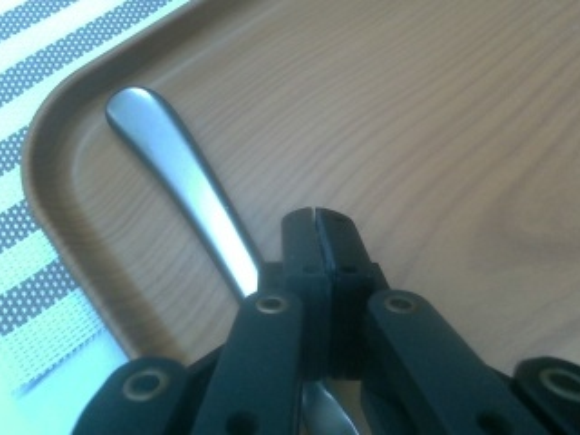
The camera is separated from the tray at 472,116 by 13 cm.
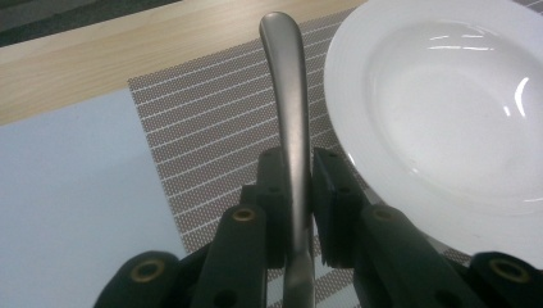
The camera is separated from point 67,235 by 17 cm.
